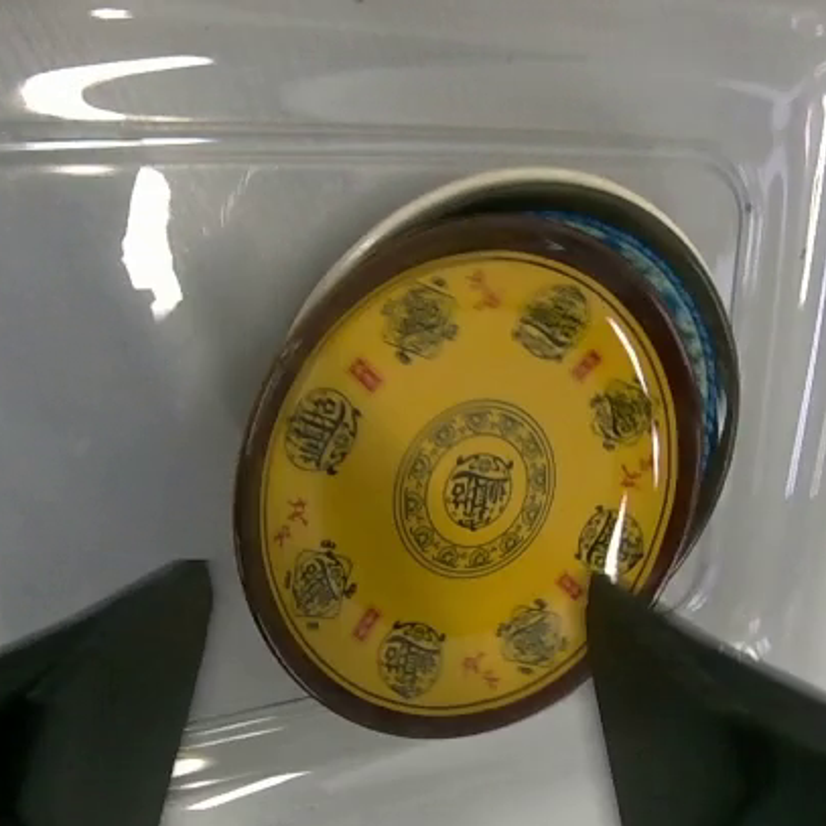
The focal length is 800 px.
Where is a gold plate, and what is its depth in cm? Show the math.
Pixel: (471, 441)
Edge pixels: (295, 675), (629, 272)
Size in pixels = √((629 − 295)² + (675 − 272)²) = 523 px
Actual size ≈ 14.4 cm
Distance from the camera = focal length × actual size / size in pixels = 800 × 14.4 / 523 = 22.0 cm
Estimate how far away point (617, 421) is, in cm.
23.3
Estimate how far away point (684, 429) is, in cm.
24.1
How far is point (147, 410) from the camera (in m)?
0.23
